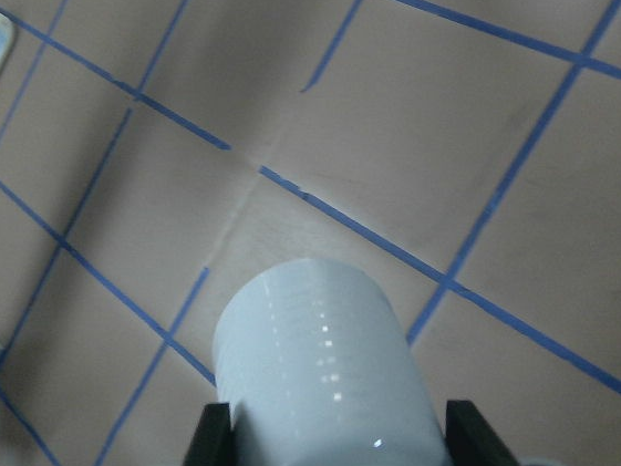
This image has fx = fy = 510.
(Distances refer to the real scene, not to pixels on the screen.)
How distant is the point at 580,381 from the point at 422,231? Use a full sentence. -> The real-world distance between the point at 422,231 and the point at 580,381 is approximately 7.5 in.
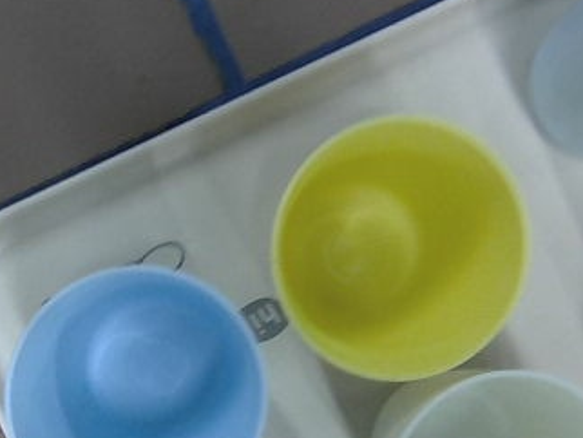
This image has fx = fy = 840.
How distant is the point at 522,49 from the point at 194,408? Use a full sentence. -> The real-world distance between the point at 194,408 and the point at 522,49 is approximately 7.3 in.
